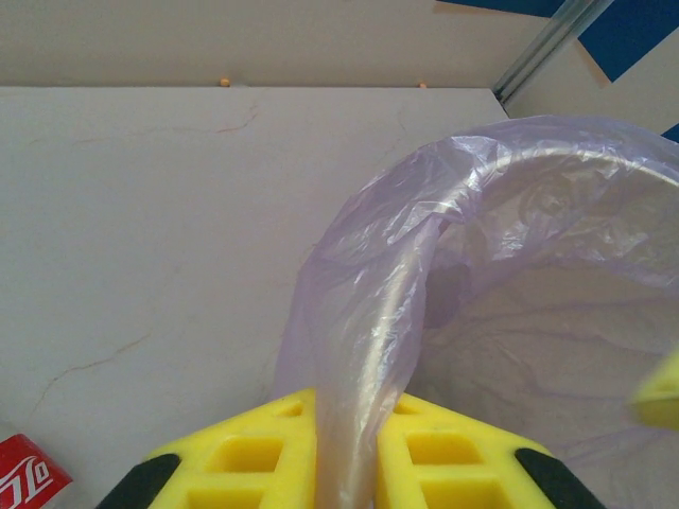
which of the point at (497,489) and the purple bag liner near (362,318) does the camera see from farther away The purple bag liner near (362,318) is further.
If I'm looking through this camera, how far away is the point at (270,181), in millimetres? Looks like 467 millimeters.
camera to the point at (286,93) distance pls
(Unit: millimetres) I'd say 541 millimeters.
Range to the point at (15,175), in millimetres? About 365 millimeters from the camera.
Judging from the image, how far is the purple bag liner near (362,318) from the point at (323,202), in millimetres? Around 410 millimeters, point to point.
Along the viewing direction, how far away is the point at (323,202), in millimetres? The depth is 483 millimeters.
